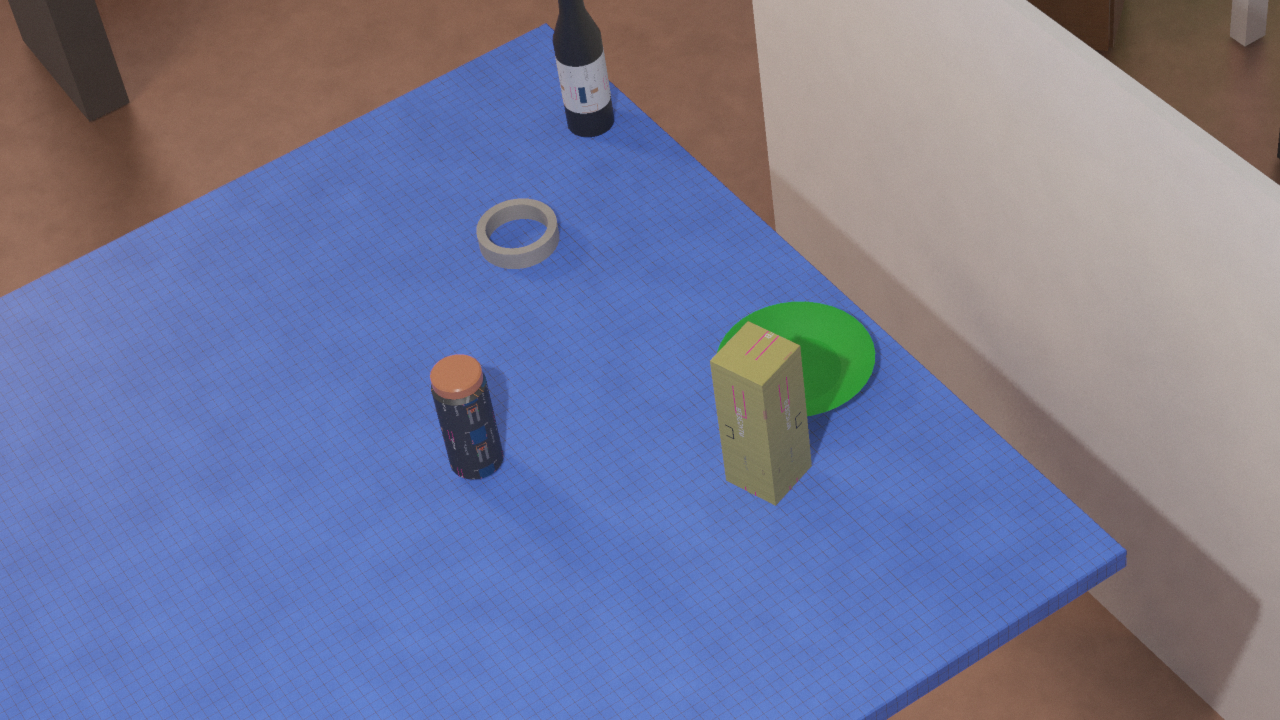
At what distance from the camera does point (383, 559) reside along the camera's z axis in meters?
2.681

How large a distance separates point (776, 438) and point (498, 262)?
0.518 metres

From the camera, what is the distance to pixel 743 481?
8.790 feet

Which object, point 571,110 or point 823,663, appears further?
point 571,110

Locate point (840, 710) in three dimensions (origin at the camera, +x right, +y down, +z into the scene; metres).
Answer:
(0.200, 0.349, 2.478)

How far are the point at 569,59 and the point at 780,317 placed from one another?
443 mm

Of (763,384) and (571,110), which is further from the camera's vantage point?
(571,110)

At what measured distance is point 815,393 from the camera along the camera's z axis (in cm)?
277.0

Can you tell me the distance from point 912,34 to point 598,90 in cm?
41.0

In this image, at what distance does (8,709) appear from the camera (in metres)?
2.599

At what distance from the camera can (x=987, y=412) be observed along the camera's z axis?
11.444ft

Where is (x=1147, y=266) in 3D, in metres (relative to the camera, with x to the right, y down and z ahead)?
(0.597, -0.110, 2.925)

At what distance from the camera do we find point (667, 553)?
264.2cm

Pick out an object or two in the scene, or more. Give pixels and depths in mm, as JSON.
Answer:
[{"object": "jar", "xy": [466, 416], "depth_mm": 2664}]

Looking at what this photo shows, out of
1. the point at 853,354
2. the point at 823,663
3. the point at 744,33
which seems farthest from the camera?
the point at 744,33

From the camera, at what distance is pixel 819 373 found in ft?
9.155

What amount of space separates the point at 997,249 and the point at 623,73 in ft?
4.281

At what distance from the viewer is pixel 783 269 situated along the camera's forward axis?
291.7 centimetres
